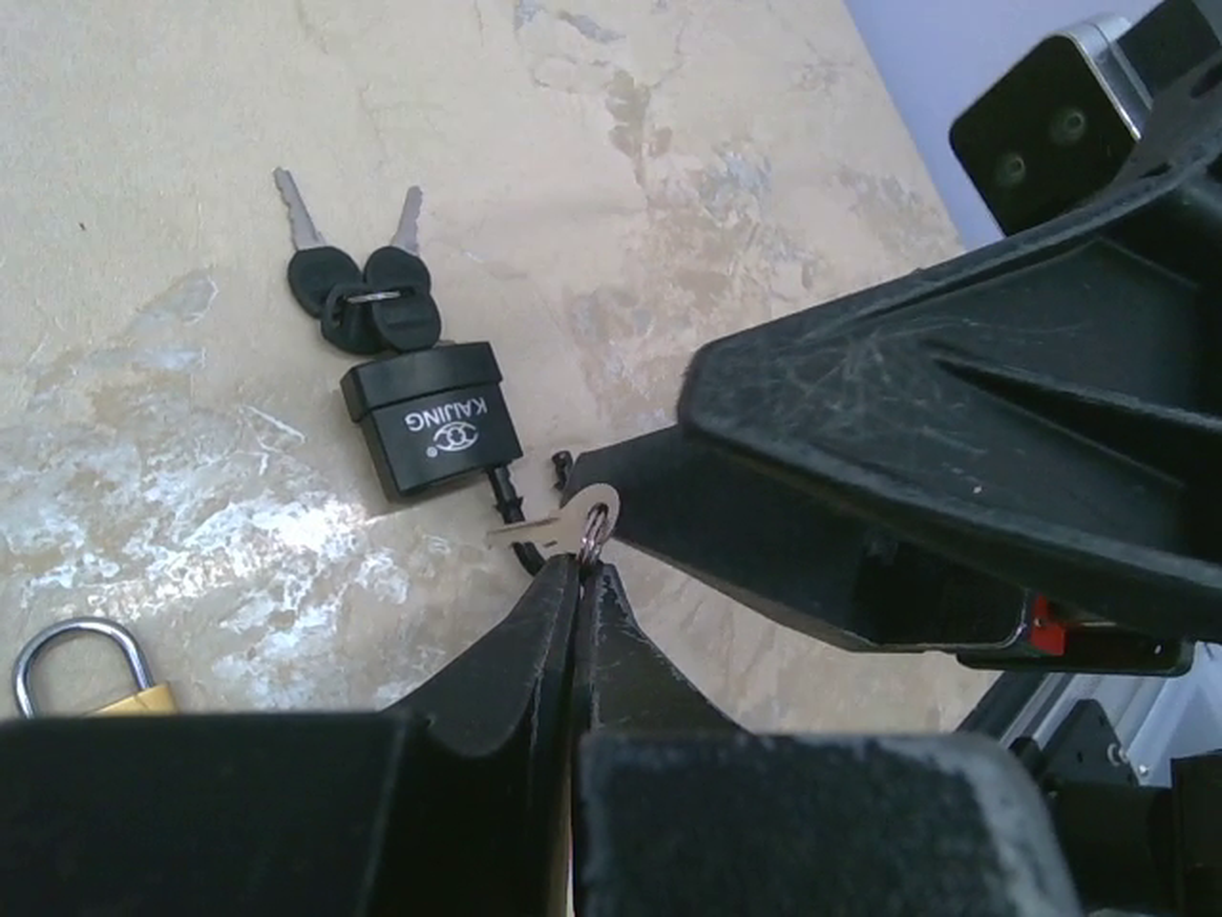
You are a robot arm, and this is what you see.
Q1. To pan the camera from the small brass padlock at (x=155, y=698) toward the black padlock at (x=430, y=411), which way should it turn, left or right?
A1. Right.

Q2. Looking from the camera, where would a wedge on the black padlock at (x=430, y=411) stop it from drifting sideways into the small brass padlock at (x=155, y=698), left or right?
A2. Left.

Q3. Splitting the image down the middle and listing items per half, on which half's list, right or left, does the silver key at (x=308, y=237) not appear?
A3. Right.

